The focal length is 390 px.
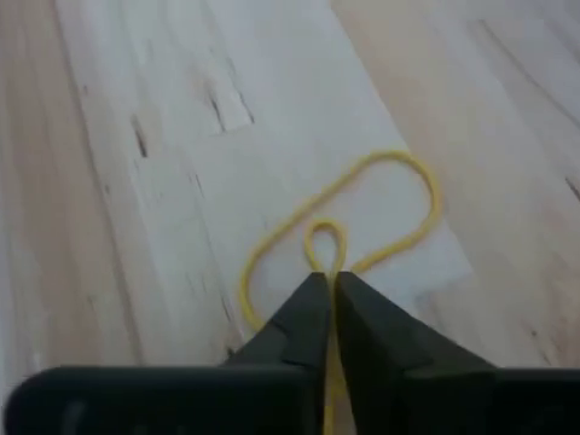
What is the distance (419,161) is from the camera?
0.420 feet

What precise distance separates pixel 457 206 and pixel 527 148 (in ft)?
0.113

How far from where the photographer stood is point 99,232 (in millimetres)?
118

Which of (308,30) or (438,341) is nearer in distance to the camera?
(438,341)

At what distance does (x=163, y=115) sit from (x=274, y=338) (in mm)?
94

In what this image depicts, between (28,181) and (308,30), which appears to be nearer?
(28,181)

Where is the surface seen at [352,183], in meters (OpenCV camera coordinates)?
(0.020, -0.011, 0.125)

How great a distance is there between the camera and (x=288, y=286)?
11.3cm

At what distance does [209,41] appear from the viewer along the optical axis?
5.68 inches

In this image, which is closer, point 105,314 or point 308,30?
point 105,314

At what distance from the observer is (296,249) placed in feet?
0.384

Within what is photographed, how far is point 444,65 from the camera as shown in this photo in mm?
142

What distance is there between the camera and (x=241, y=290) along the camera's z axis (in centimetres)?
11.2

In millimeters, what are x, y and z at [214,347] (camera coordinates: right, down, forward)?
(-21, 35, 107)

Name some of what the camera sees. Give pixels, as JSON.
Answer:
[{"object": "yellow band", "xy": [341, 248]}]

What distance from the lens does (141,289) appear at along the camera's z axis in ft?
0.368

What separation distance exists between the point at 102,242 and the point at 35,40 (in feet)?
0.279

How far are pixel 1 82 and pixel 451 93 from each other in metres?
0.157
